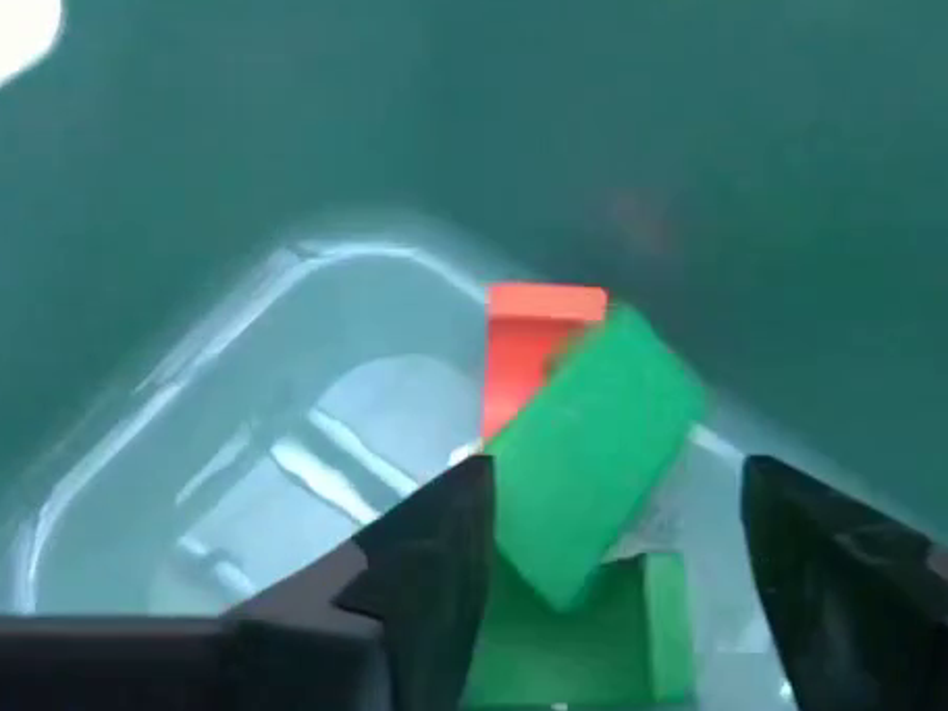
| the red block located at (541,352) left or right of hand | left |
| the red block located at (541,352) forward distance from tips along the gripper's axis | 4.6 cm |
| the green block located at (593,456) fingertip range | 1.8 cm |
| up/down move to align with the red block located at (541,352) (tool frame) | up 0.6 cm |
